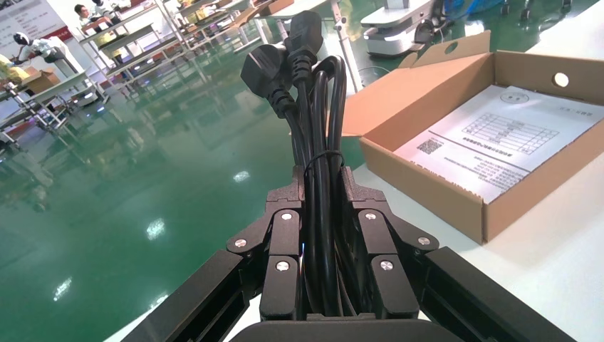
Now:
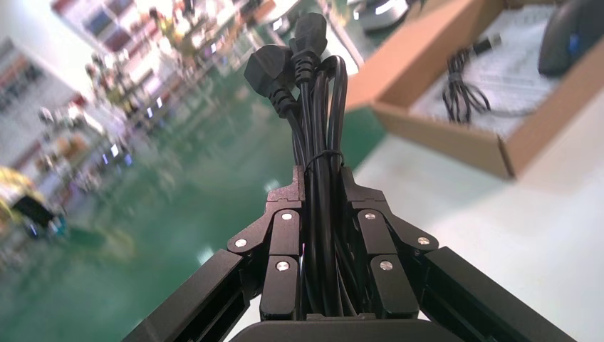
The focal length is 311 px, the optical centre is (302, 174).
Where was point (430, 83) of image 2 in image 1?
[417, 132]
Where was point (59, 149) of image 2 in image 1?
[26, 75]
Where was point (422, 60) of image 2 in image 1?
[416, 108]
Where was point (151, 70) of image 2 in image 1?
[150, 25]
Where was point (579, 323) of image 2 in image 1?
out of view
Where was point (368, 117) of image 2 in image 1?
[354, 144]
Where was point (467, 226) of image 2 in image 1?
hidden
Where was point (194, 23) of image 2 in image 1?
out of view
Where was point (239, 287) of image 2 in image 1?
on the gripper
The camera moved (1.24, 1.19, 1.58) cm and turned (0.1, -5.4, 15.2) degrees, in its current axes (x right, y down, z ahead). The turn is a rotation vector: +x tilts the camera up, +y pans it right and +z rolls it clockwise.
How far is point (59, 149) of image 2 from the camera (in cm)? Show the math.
Same point in image 1: (26, 75)
Lens distortion: small
Corrected for the turn = (26, 75) rotated by (-0.1, 5.4, -15.2) degrees = (60, 149)
Disparity in x = 60 - 59 = 1 px, too small to triangulate
Depth by eye ≈ 389.9 cm
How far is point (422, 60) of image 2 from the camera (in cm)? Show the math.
Same point in image 1: (416, 108)
Lens distortion: small
Corrected for the turn = (416, 108) rotated by (-0.1, 5.4, -15.2) degrees = (428, 74)
Disparity in y = 74 - 60 = 14 px
Pixels from centre = 74 - 174 = -100 px
Depth = (focal length · move down - pixels from centre · move ahead) / disparity = (311 · 1.19 - (-100) · 1.58) / 14 = (370.09 - (-158)) / 14 = 528.09 / 14 = 37.7 cm
